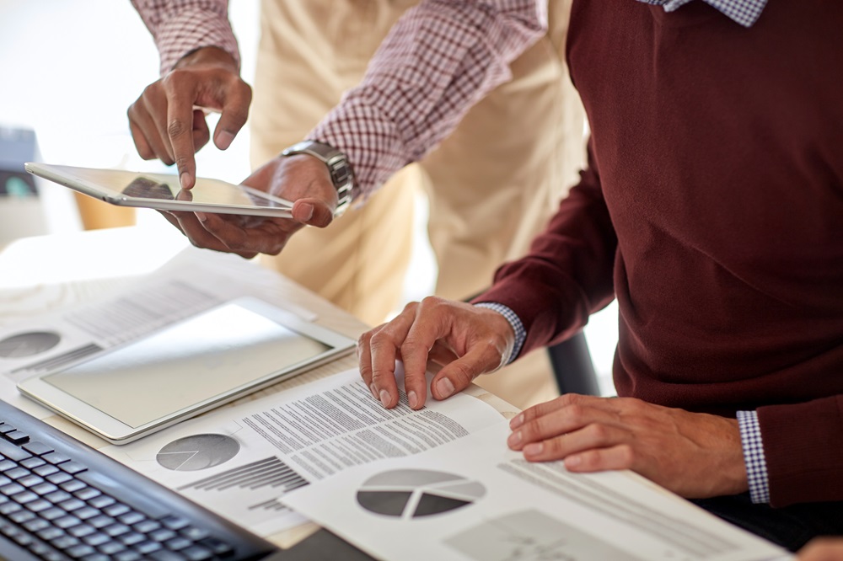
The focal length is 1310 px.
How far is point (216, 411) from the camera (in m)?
1.049
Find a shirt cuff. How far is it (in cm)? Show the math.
Pixel: (754, 456)
Endpoints: (746, 411), (761, 502)
Size in the image = sqrt((761 - 746)^2 + (502 - 411)^2) = 92 px
Real size ≈ 6.7 cm
Distance from the camera = focal length * real size / size in the image = 1310 * 6.7 / 92 = 95.4 cm
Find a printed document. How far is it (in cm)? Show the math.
Pixel: (292, 446)
Endpoints: (104, 452), (491, 408)
Size in the image = sqrt((491 - 104)^2 + (452 - 408)^2) = 389 px
Real size ≈ 29.3 cm
Distance from the camera = focal length * real size / size in the image = 1310 * 29.3 / 389 = 98.7 cm
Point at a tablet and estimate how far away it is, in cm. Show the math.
Pixel: (185, 368)
Endpoints: (28, 396), (354, 340)
Size in the image = sqrt((354 - 28)^2 + (396 - 340)^2) = 331 px
Real size ≈ 28.1 cm
Distance from the camera = focal length * real size / size in the image = 1310 * 28.1 / 331 = 111.2 cm
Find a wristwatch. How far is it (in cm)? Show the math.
Pixel: (333, 168)
Endpoints: (306, 141), (351, 202)
Size in the image = sqrt((351 - 306)^2 + (202 - 141)^2) = 76 px
Real size ≈ 7.7 cm
Distance from the camera = focal length * real size / size in the image = 1310 * 7.7 / 76 = 132.7 cm
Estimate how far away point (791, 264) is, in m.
1.008
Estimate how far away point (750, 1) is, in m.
0.946
